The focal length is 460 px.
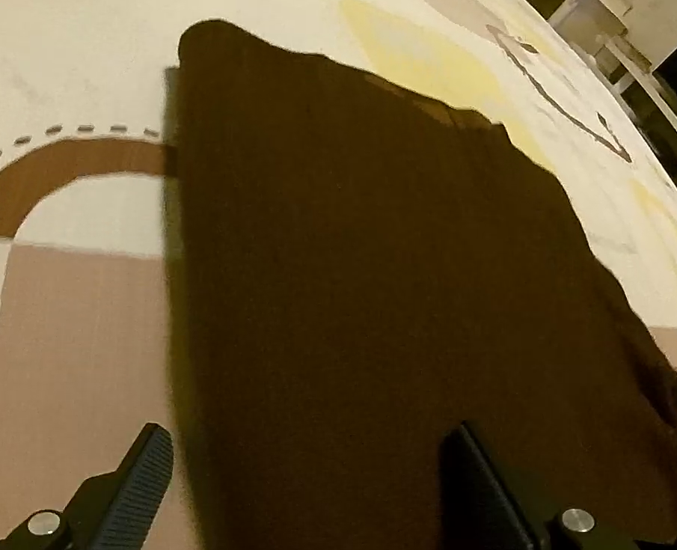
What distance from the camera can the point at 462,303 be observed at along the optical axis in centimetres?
15.2

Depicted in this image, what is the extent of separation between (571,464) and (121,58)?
9.86 inches

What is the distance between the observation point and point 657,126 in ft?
5.112

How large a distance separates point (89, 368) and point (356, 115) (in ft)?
0.490

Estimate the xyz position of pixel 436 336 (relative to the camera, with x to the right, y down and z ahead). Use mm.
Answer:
(30, 19, 138)

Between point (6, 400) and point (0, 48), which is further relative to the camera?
point (0, 48)

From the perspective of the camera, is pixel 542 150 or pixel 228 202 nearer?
pixel 228 202

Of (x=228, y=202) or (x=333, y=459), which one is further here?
(x=228, y=202)

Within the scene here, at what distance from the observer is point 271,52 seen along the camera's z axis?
19.3 centimetres

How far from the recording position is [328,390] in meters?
0.112

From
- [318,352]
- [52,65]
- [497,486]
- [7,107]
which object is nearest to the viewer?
[497,486]

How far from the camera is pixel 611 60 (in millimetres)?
1722

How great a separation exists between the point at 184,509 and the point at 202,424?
0.94 inches

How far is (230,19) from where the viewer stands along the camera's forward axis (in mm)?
244

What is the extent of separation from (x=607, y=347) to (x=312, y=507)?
0.495 feet

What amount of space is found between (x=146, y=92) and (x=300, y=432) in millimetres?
156

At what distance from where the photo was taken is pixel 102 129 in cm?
15.3

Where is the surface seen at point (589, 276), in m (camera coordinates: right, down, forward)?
(0.124, -0.001, 0.203)

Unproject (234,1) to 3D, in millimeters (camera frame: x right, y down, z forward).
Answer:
(-66, -184, 261)

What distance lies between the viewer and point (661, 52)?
5.392ft

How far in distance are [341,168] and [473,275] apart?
62 millimetres

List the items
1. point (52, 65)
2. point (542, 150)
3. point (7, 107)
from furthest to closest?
point (542, 150)
point (52, 65)
point (7, 107)

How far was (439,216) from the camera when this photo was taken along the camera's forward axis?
175 mm
